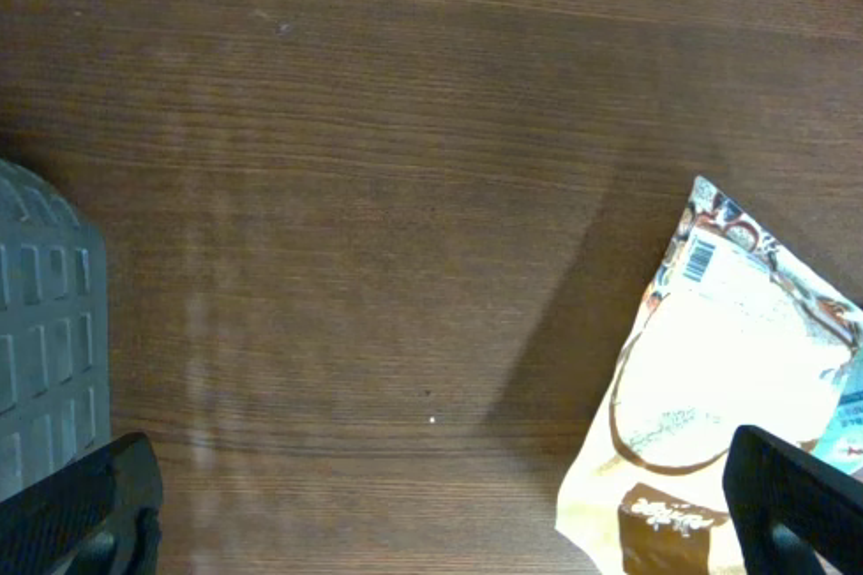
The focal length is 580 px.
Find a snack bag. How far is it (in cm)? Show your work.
Location: (749, 336)
Edge pixels: (620, 360), (805, 444)
Size in pixels = √((805 − 620)² + (444 − 360)²) = 203 px
Actual size ≈ 11.5 cm
Depth = focal length × actual size ÷ size in pixels = 580 × 11.5 ÷ 203 = 32.9 cm
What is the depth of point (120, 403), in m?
0.322
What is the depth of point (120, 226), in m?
0.321
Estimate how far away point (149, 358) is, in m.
0.323
